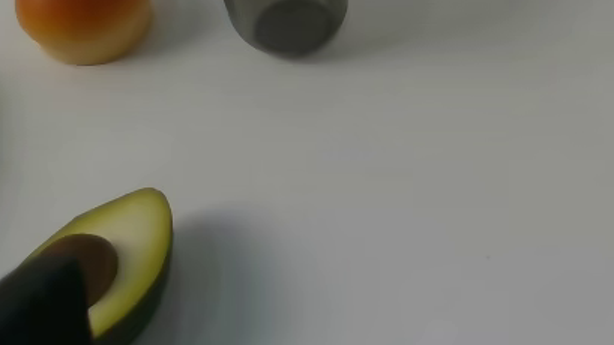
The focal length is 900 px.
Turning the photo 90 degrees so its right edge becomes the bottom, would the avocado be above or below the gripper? above
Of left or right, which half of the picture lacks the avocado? right
